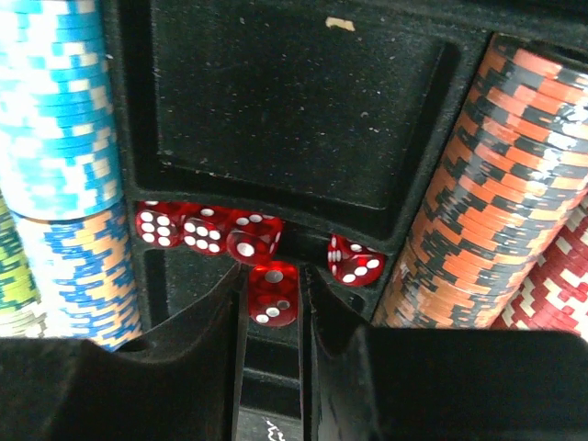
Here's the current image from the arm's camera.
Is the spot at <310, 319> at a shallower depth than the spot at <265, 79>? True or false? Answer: True.
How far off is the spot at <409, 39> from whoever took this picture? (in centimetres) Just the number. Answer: 12.0
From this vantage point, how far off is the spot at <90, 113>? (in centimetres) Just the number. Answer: 11.9
